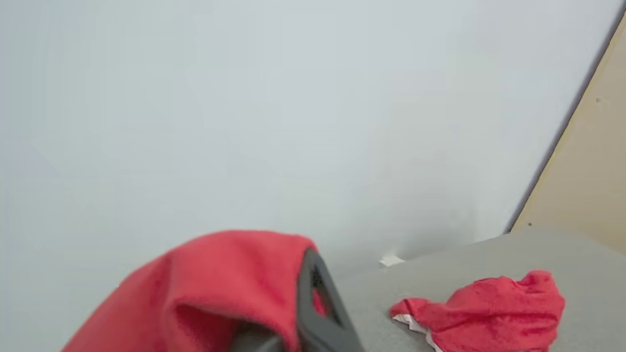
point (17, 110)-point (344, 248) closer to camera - Point (17, 110).
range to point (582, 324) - 65 cm.
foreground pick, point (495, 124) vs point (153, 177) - Point (153, 177).
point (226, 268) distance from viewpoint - 9 cm.
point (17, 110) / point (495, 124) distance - 119 cm.
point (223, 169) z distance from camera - 67 cm.
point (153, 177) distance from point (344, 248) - 55 cm.
